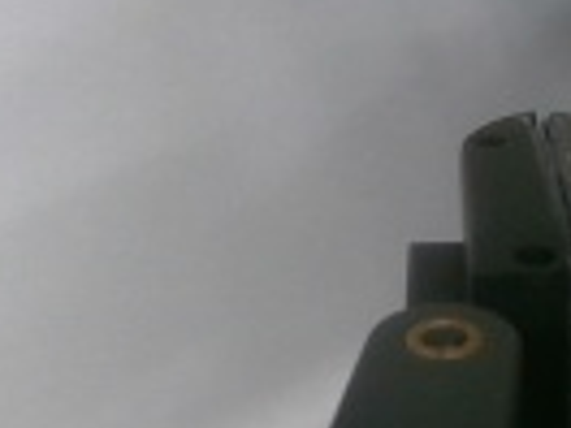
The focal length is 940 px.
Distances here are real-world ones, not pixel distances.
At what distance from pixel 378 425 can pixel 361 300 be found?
0.274 feet

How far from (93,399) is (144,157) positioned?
39 millimetres

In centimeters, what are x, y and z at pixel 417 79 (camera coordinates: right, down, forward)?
(2.2, -2.3, 15.8)

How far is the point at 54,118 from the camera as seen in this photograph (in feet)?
0.542

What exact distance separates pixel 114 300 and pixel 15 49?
0.153 feet

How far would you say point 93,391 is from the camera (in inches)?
6.06

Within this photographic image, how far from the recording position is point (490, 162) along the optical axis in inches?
4.11

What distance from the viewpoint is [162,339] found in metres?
0.154

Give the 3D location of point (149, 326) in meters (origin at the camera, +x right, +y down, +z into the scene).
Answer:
(-0.020, 0.018, 0.155)

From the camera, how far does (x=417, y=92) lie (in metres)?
0.157

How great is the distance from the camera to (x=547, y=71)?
0.155m

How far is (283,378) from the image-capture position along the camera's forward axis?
0.492 feet

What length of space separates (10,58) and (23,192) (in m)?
0.024

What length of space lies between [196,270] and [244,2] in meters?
0.047

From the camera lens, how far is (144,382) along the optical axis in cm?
15.3

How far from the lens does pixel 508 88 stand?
0.156 meters

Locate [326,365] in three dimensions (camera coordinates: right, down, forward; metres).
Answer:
(0.007, 0.024, 0.150)
